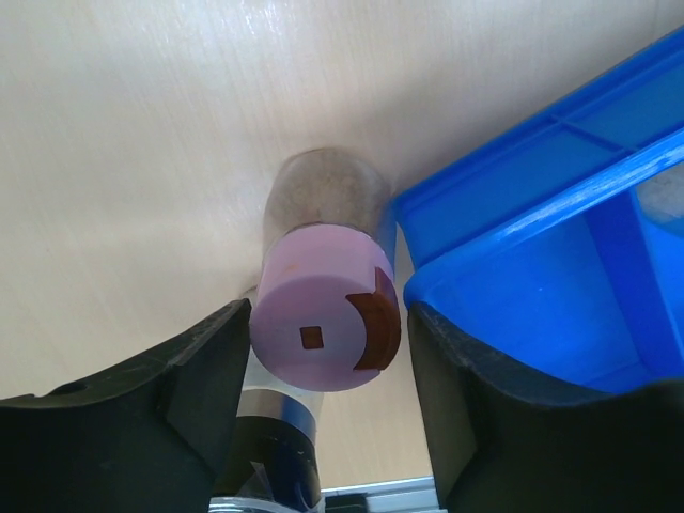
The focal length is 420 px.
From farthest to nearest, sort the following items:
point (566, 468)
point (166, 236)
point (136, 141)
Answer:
point (166, 236) > point (136, 141) > point (566, 468)

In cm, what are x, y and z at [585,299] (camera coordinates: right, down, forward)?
(14.2, 2.2, 24.6)

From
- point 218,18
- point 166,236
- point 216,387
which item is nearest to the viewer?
point 216,387

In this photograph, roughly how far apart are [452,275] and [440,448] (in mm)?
60

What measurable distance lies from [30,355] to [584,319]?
0.35 m

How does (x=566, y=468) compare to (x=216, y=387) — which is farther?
(x=216, y=387)

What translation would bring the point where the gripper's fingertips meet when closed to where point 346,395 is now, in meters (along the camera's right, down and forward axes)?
(0.007, 0.076, 0.138)

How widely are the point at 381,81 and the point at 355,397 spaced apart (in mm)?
201

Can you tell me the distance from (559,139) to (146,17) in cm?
18.0

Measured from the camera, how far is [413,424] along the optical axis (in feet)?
0.99

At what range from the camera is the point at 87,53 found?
182mm

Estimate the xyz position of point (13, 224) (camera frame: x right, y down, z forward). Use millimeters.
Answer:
(-178, -20, 222)

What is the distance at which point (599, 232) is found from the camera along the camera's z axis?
0.22 meters

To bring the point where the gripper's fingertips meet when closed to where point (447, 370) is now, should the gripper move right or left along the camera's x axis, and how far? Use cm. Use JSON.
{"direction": "right", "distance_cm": 2.9}

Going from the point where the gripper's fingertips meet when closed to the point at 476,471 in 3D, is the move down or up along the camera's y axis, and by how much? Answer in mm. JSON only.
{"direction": "down", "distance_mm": 21}

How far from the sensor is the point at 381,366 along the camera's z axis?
5.21 inches

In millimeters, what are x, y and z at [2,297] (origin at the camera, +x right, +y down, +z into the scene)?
(-203, 21, 245)

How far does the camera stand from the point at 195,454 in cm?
9.3

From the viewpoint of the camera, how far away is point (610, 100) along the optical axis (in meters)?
0.17

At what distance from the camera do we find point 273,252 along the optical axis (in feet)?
0.46

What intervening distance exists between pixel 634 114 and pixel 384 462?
0.923ft

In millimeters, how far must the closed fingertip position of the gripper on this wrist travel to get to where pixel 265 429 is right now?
55

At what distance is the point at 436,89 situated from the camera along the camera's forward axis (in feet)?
0.63

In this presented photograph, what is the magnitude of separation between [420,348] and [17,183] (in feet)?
0.72

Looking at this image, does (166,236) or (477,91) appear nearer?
(477,91)

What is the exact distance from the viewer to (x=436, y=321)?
0.388ft

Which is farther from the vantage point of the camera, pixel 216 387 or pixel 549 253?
pixel 549 253
